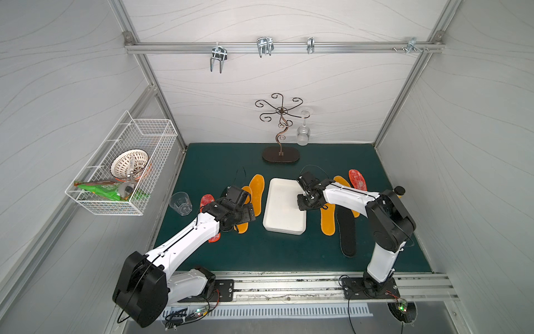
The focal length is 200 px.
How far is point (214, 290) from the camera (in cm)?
74.5
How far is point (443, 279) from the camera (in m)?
0.796
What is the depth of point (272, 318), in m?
0.702
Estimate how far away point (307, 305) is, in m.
0.725
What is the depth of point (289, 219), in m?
0.945
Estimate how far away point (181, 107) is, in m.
1.064
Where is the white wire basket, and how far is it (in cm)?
(122, 176), 65.6 cm
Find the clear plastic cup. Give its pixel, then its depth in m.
(173, 199), 0.945 m
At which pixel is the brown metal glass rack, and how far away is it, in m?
(271, 154), 1.183 m
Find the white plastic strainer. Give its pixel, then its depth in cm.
(119, 168), 66.6 cm
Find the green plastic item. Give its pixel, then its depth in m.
(107, 189), 0.566 m
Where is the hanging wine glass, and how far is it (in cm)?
(303, 132), 99.0 cm
